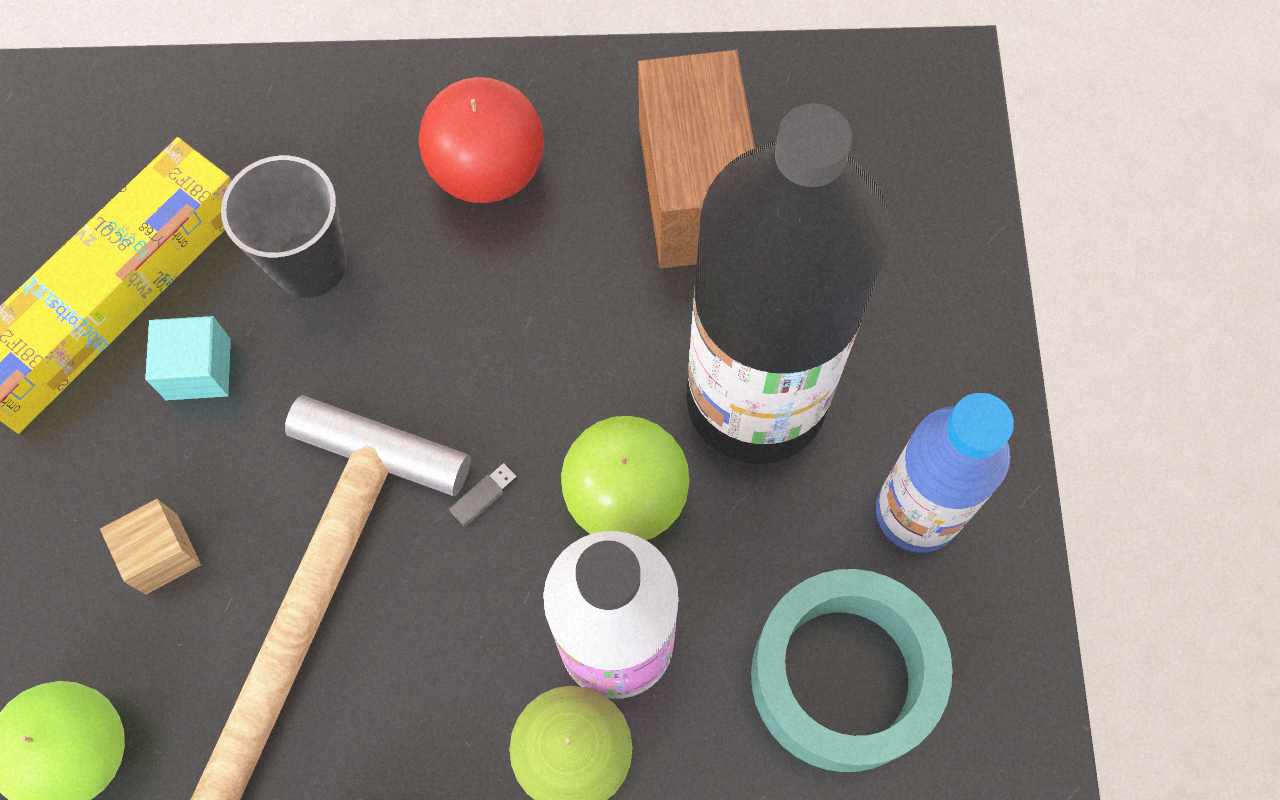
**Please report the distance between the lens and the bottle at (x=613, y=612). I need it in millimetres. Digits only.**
635

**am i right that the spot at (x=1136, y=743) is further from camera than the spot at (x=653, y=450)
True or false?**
True

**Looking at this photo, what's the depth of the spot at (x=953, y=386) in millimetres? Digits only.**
843

